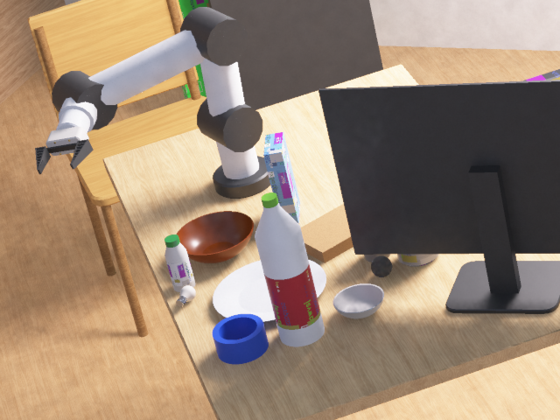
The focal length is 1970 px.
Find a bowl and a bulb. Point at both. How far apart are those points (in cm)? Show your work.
Bowl: at (359, 300), depth ≈ 385.1 cm
Bulb: at (185, 296), depth ≈ 396.8 cm
Difference in the image plane ≈ 34.4 cm
Depth difference = 396.8 − 385.1 = 11.7 cm
Total distance = √(difference in the image plane² + depth difference²) = √(34.4² + 11.7²) = 36.3 cm
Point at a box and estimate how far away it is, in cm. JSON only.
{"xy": [282, 173], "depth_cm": 410.1}
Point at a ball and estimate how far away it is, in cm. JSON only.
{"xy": [381, 266], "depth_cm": 389.0}
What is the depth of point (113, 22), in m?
5.508
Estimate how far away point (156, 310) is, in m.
5.621
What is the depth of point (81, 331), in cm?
560.7
